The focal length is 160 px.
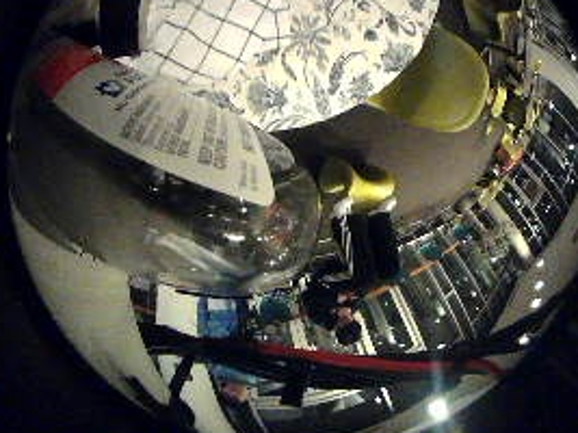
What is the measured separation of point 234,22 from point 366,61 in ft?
0.971

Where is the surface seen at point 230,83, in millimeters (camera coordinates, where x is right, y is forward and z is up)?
(-127, 241, 252)

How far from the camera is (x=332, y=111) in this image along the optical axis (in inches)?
12.69

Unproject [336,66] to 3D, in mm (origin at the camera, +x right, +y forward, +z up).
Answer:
(99, 232, 307)

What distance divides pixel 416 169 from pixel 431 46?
1.948 metres

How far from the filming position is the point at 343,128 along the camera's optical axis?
1.198 metres

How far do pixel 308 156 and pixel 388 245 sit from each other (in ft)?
3.390

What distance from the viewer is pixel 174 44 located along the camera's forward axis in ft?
0.377

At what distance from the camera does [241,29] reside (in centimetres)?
14.5

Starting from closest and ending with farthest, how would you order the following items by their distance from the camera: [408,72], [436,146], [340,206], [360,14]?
1. [360,14]
2. [408,72]
3. [340,206]
4. [436,146]

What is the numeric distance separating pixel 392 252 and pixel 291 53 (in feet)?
4.686

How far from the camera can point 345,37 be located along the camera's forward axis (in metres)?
0.180

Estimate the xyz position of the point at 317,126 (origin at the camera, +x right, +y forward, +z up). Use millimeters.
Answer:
(228, 1165, 717)

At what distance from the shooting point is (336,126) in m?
1.177

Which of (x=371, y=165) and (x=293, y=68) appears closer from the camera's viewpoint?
(x=293, y=68)

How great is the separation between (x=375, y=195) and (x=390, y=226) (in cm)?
31.8

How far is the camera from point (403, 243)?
3.550 metres

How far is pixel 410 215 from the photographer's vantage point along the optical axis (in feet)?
9.483

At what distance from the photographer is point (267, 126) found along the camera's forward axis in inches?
13.16

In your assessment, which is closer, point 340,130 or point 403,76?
point 403,76

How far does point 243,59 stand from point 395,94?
71.9 cm

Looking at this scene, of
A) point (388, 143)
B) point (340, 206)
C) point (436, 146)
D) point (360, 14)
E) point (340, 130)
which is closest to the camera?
point (360, 14)

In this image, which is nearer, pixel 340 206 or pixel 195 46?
pixel 195 46
